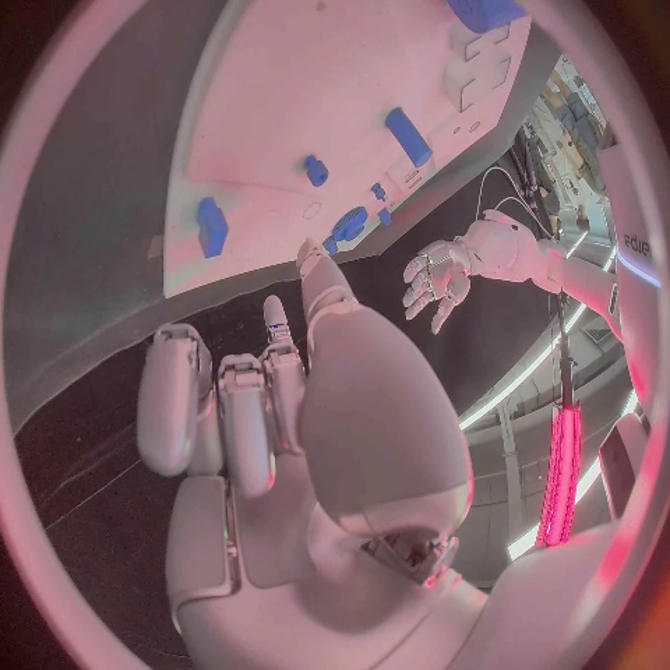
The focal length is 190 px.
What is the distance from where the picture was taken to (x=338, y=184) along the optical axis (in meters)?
0.173

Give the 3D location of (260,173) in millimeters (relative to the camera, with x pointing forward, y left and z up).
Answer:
(104, 45, 86)

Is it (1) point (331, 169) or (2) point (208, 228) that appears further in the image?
(1) point (331, 169)

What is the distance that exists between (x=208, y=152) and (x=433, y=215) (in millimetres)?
816

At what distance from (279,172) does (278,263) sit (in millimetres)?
154

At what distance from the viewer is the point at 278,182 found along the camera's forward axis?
0.122 meters

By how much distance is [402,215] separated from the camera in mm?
440

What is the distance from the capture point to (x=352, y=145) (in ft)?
0.411

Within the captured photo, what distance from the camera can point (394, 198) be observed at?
0.299 meters

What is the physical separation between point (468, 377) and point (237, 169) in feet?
4.563

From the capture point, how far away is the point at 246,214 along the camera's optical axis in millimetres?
133

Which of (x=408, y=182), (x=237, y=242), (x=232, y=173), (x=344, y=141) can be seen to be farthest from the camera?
(x=408, y=182)

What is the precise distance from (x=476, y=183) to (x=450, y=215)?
175 millimetres

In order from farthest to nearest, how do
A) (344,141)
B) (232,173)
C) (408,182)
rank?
(408,182) > (344,141) > (232,173)

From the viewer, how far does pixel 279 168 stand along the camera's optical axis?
11.0cm

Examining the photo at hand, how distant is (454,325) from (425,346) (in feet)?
0.696

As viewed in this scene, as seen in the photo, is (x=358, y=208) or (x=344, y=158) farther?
(x=358, y=208)

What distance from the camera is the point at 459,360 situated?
3.358ft

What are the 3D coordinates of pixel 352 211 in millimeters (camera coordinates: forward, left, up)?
(249, -35, 142)

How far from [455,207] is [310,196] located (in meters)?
0.751

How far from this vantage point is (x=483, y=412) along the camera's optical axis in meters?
1.725

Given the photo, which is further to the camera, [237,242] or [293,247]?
[293,247]

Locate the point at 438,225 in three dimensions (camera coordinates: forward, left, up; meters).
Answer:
(0.641, -0.450, 0.356)
